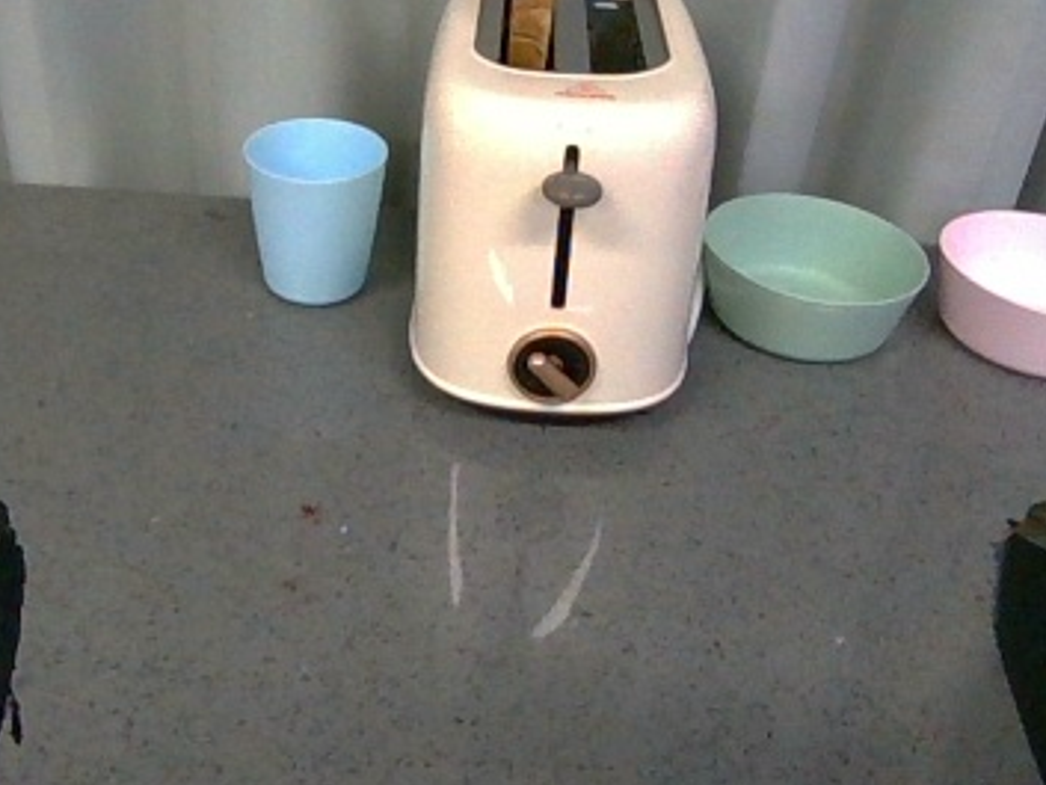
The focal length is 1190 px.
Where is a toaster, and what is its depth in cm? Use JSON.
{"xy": [561, 170], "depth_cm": 49.0}
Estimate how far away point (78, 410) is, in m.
0.575
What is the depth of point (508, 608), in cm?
47.2
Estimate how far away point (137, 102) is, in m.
0.767
